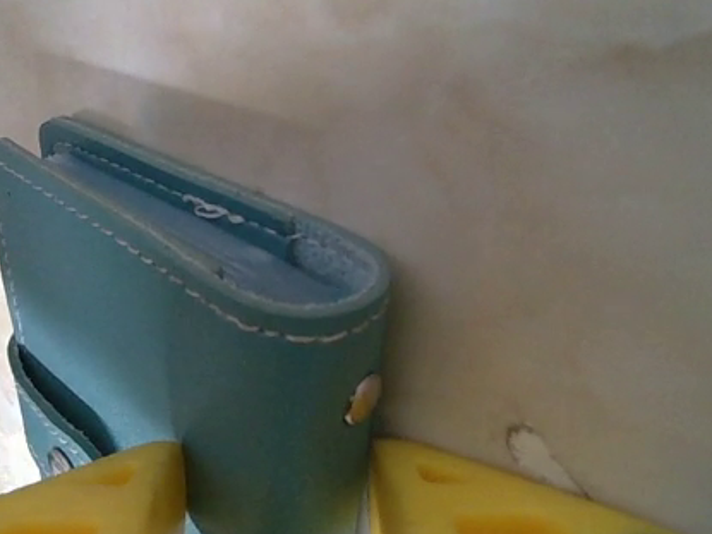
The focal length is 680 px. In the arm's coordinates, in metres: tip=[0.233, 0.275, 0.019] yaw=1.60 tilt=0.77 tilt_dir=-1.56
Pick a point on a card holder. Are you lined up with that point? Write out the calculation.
Card holder: pixel (193, 311)
Where the gripper would land if lowered straight down: (279, 472)
Offset right in the picture ≈ -0.004 m
Offset up in the picture ≈ 0.029 m
Picture right, in the arm's axes = (cos(yaw), sin(yaw)) = (cos(1.60), sin(1.60)) = (-0.029, 1.000)
Picture up, in the arm's axes = (-sin(yaw), cos(yaw)) = (-1.000, -0.029)
Move = offset right · picture right + offset up · picture up = -0.004 · (-0.029, 1.000) + 0.029 · (-1.000, -0.029) = (-0.029, -0.005) m
New position = tip + move = (0.233, 0.275) + (-0.029, -0.005) = (0.204, 0.270) m
Distance to move = √((-0.029)² + (-0.005)²) = 0.029 m
Lined up (within 0.02 m)? 0.029 ≥ 0.02, so no
